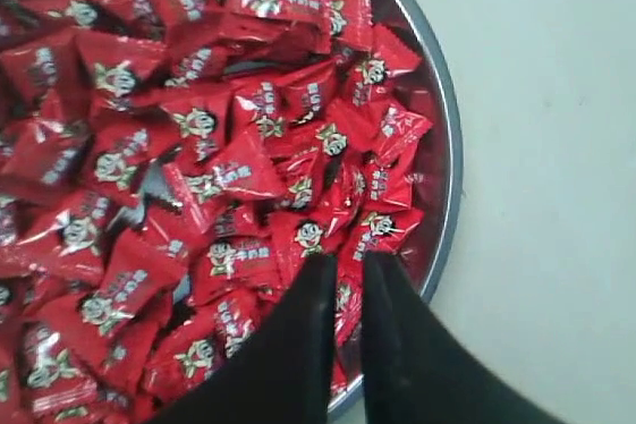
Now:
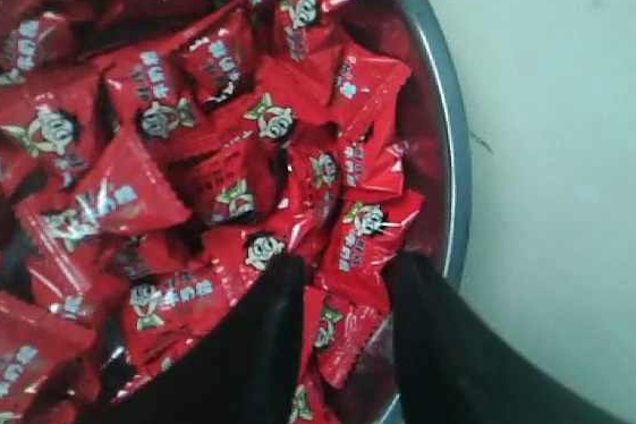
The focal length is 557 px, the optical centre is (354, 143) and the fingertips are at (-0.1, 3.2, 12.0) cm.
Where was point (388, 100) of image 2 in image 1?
[412, 142]
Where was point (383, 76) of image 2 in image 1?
[412, 125]
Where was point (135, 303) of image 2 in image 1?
[212, 255]
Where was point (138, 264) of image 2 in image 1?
[228, 225]
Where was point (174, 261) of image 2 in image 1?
[254, 227]
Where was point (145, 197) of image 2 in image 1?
[256, 176]
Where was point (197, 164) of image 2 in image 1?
[278, 164]
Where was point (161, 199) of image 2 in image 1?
[265, 179]
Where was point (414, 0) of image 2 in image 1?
[442, 78]
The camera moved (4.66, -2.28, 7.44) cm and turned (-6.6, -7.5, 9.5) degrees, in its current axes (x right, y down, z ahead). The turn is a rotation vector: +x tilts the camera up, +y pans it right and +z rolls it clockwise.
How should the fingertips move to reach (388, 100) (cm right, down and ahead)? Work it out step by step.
Match in image 1: (412, 142)
Lens distortion: small
Corrected for the turn = (412, 142) rotated by (6.6, 7.5, -9.5) degrees = (481, 61)
Disparity in x = 481 - 388 = 93 px
Pixels from centre = 481 - 354 = 127 px
Depth = (focal length * move right - pixels from centre * move ahead) / disparity = (557 * 4.66 - 127 * 7.44) / 93 = (2595.62 - 944.88) / 93 = 1650.74 / 93 = 17.7 cm
Right of the camera = (x - centre x) * depth / focal length = (388 - 354) * 17.7 / 557 = 1.1 cm
Down from the camera = (y - centre y) * depth / focal length = (100 - 143) * 17.7 / 557 = -1.4 cm
From the fingertips = (right, down, depth) - fingertips = (1.1, -1.4, 17.7) - (-0.1, 3.2, 12.0) = (1.2, -4.6, 5.7) cm
Would closing now pinch that exact spot? no
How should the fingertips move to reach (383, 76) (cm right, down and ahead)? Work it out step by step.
Match in image 1: (412, 125)
Lens distortion: small
Corrected for the turn = (412, 125) rotated by (6.6, 7.5, -9.5) degrees = (479, 43)
Disparity in x = 479 - 383 = 96 px
Pixels from centre = 479 - 354 = 125 px
Depth = (focal length * move right - pixels from centre * move ahead) / disparity = (557 * 4.66 - 125 * 7.44) / 96 = (2595.62 - 930) / 96 = 1665.62 / 96 = 17.4 cm
Right of the camera = (x - centre x) * depth / focal length = (383 - 354) * 17.4 / 557 = 0.9 cm
Down from the camera = (y - centre y) * depth / focal length = (76 - 143) * 17.4 / 557 = -2.1 cm
From the fingertips = (right, down, depth) - fingertips = (0.9, -2.1, 17.4) - (-0.1, 3.2, 12.0) = (1.0, -5.3, 5.4) cm
Would closing now pinch that exact spot? no
